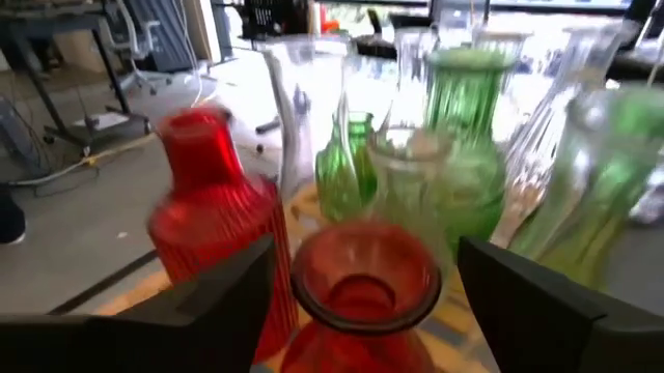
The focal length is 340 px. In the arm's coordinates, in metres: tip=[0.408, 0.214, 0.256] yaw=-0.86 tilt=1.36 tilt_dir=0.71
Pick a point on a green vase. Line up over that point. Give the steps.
Green vase: at (469, 70)
Going straight down, the gripper lands at: (366, 248)
Gap right in the image ≈ 0.058 m
Gap up in the image ≈ 0.090 m
Image right, in the arm's axes = (cos(yaw), sin(yaw)) = (cos(-0.86), sin(-0.86)) = (0.652, -0.758)
Image up, in the arm's axes = (-sin(yaw), cos(yaw)) = (0.758, 0.652)
Move = gap right × image right + gap up × image up = 0.058 × (0.652, -0.758) + 0.090 × (0.758, 0.652) = (0.106, 0.015) m
New position = tip + move = (0.408, 0.214) + (0.106, 0.015) = (0.514, 0.229) m
Distance to move = √(0.106² + 0.015²) = 0.107 m
Already lined up (within 0.02 m)? 0.107 ≥ 0.02, so no
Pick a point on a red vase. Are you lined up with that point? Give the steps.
Red vase: at (220, 208)
Going straight down, the gripper lands at: (366, 248)
Gap right in the image ≈ -0.057 m
Gap up in the image ≈ 0.029 m
Image right, in the arm's axes = (cos(yaw), sin(yaw)) = (cos(-0.86), sin(-0.86)) = (0.652, -0.758)
Image up, in the arm's axes = (-sin(yaw), cos(yaw)) = (0.758, 0.652)
Move = gap right × image right + gap up × image up = -0.057 × (0.652, -0.758) + 0.029 × (0.758, 0.652) = (-0.015, 0.062) m
New position = tip + move = (0.408, 0.214) + (-0.015, 0.062) = (0.393, 0.276) m
Distance to move = √((-0.015)² + 0.062²) = 0.064 m
Lined up (within 0.02 m)? 0.064 ≥ 0.02, so no
